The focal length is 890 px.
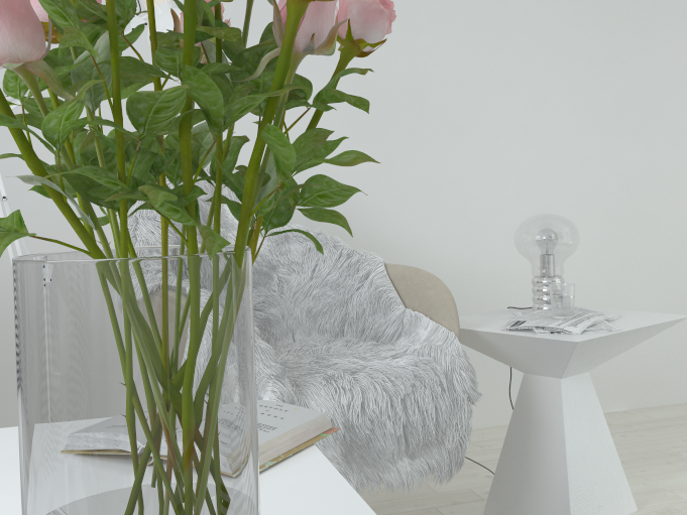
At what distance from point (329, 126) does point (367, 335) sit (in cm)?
103

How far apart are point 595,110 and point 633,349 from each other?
3.09 ft

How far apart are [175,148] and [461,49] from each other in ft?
8.67

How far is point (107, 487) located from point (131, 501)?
2 centimetres

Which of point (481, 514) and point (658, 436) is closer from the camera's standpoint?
point (481, 514)

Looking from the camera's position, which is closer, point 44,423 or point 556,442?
point 44,423

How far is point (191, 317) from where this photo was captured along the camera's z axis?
59 cm

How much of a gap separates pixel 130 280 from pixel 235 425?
126 mm

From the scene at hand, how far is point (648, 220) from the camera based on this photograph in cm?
342

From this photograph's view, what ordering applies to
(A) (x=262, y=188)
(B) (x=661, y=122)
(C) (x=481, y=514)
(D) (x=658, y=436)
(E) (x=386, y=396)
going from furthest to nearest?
(B) (x=661, y=122) → (D) (x=658, y=436) → (C) (x=481, y=514) → (E) (x=386, y=396) → (A) (x=262, y=188)

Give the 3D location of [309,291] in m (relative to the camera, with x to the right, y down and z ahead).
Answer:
(-0.09, 0.09, 2.44)

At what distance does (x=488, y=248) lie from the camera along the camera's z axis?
10.7 ft

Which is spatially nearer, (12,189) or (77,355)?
(77,355)

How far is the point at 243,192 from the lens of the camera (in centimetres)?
60

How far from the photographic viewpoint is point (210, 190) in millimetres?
2449

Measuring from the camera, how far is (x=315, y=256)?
2464mm

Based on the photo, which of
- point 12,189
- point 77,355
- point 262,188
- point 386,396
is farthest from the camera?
point 12,189

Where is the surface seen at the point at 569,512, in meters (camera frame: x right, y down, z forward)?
(0.56, 0.63, 2.20)

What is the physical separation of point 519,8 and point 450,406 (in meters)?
1.78

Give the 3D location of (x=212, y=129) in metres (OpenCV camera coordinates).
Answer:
(-0.08, -0.08, 0.58)

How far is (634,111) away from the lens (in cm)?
338

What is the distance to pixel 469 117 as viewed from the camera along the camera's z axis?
126 inches

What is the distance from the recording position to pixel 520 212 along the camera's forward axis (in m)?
3.28
